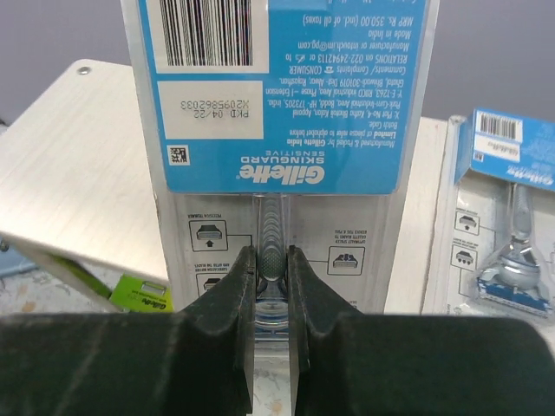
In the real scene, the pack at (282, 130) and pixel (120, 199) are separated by 18 cm, point to point.
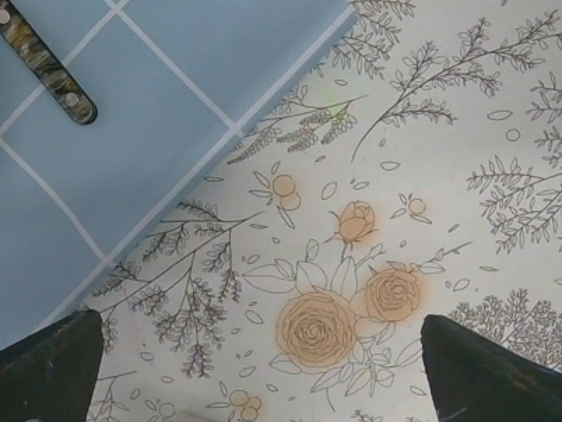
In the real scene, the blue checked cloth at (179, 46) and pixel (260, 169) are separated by 7 cm, point to point.
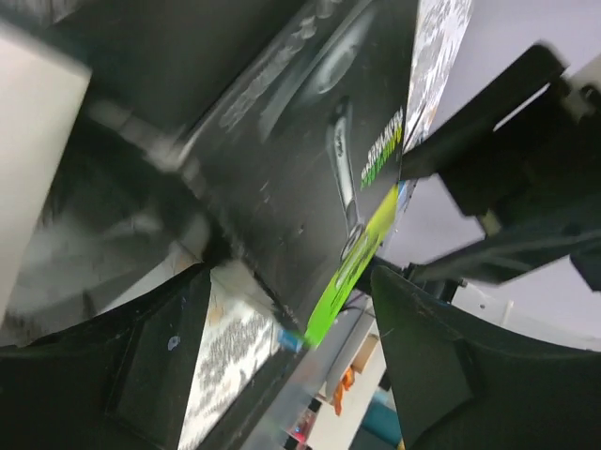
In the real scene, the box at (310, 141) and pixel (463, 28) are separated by 54 cm, point to point.
